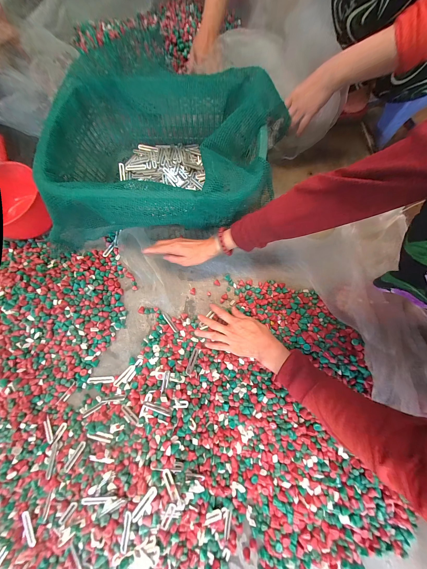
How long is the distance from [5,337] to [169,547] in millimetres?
512

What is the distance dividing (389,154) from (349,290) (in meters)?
0.316

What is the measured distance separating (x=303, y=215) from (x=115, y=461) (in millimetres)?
547

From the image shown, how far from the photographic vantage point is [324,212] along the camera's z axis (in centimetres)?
30.3

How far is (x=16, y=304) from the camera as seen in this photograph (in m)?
0.443

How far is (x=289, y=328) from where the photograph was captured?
45.7cm

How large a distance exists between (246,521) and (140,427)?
0.274m

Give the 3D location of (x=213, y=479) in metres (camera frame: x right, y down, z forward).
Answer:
(0.000, 0.381, 0.394)

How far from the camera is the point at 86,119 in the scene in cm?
50.2

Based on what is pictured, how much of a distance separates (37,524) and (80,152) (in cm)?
80.0

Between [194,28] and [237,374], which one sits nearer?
[237,374]

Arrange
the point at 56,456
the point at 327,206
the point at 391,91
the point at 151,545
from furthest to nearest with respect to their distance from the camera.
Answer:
the point at 391,91 > the point at 56,456 > the point at 151,545 > the point at 327,206

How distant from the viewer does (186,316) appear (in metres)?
0.476

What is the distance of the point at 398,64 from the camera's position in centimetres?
38.6

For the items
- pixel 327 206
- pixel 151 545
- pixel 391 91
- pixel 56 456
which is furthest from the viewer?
pixel 391 91

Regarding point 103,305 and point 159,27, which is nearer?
point 103,305

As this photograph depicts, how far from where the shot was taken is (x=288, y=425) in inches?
15.35

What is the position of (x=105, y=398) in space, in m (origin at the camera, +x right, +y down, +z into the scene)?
(-0.232, 0.246, 0.436)

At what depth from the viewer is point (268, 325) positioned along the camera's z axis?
1.511 ft

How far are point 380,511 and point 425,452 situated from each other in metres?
0.309

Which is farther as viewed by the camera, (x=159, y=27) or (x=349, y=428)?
(x=159, y=27)

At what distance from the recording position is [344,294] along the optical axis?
46.3 cm

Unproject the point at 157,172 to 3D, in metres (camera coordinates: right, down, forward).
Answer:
(-0.158, -0.315, 0.569)
